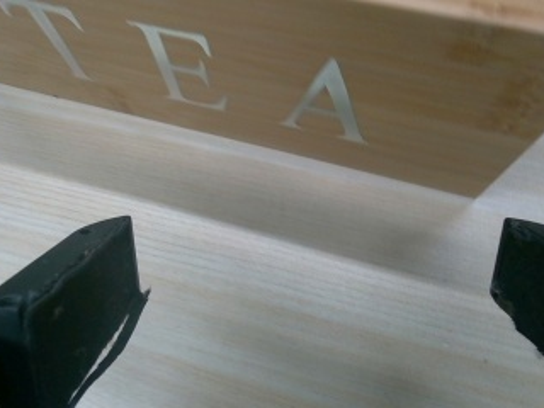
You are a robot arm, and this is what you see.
> Where in the image can you see the TEA lettering? Write can't see it for anything that's not in the picture.
(179,70)
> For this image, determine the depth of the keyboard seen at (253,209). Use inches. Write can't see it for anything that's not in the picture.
can't see it
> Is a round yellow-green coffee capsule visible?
no
